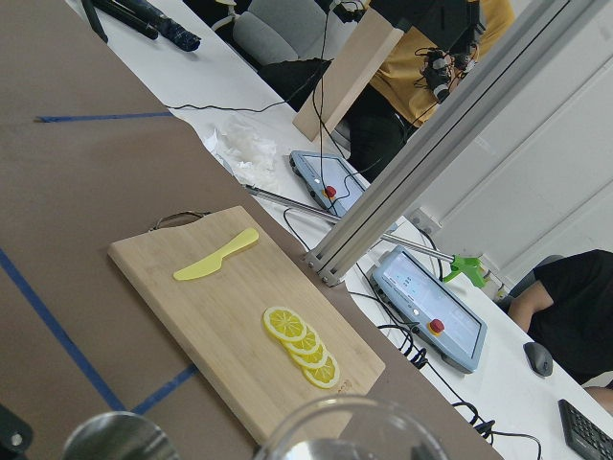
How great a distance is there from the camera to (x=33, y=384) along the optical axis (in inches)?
14.91

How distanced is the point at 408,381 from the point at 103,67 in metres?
0.738

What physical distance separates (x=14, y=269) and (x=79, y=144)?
9.40 inches

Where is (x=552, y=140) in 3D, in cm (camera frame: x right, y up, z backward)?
(120.6, 43.5, -218.3)

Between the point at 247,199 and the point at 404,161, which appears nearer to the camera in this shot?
the point at 404,161

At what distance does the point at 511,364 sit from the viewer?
1.105 m

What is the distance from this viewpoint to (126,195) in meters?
0.599

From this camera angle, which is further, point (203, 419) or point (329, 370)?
point (329, 370)

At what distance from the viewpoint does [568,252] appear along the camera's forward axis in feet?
7.506

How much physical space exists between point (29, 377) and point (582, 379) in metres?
1.725

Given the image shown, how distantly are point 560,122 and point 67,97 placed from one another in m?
2.192

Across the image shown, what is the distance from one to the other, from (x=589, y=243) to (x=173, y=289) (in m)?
2.336

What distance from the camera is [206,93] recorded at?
118.3 cm

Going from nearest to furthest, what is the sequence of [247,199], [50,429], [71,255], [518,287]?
[50,429]
[71,255]
[247,199]
[518,287]

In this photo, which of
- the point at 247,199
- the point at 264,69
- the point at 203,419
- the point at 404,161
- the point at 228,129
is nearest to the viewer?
the point at 203,419

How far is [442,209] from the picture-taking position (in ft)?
8.322

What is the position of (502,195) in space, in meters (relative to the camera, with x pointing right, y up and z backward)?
(1.039, 0.174, -2.365)

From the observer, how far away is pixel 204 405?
455 millimetres

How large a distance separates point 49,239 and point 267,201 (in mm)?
536

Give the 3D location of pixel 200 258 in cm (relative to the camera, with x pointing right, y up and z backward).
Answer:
(-13.8, -3.8, -57.0)

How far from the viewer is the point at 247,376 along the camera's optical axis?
0.488 metres

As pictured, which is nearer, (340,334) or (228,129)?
(340,334)

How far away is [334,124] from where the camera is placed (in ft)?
4.540
